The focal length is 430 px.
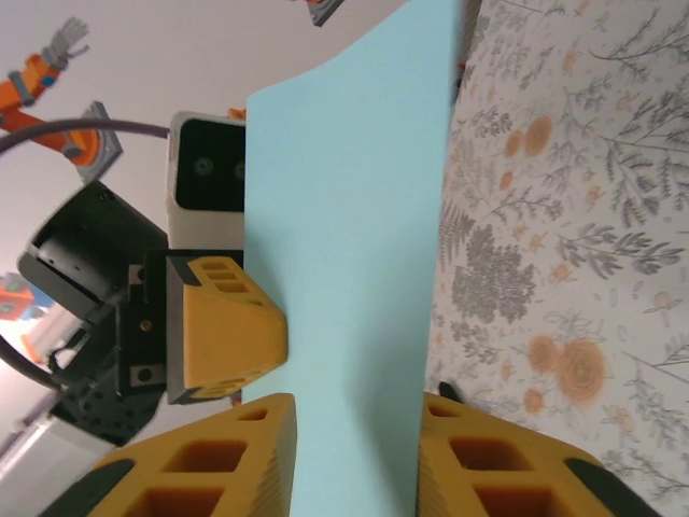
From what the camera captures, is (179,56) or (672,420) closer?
(672,420)

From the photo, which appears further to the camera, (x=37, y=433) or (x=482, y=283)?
(x=482, y=283)

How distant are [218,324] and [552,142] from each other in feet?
1.158

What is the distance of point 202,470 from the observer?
0.242 ft

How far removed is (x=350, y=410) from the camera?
101 mm

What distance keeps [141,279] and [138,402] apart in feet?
0.389

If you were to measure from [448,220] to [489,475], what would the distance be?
524 mm

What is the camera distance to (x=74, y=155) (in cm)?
62.2

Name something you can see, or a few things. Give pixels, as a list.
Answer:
- paper (345, 248)

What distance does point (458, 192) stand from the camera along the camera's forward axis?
551 millimetres

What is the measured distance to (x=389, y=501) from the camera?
3.43 inches

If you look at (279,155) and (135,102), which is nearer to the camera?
(279,155)

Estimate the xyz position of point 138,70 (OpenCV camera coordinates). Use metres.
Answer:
(-0.297, -0.268, 0.603)

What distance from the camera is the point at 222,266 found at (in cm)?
16.7

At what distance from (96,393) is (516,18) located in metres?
0.548

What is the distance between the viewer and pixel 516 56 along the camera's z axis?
0.467m

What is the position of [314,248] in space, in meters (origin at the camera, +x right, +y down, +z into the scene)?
(-0.008, -0.003, 0.116)

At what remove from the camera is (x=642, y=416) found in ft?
0.811
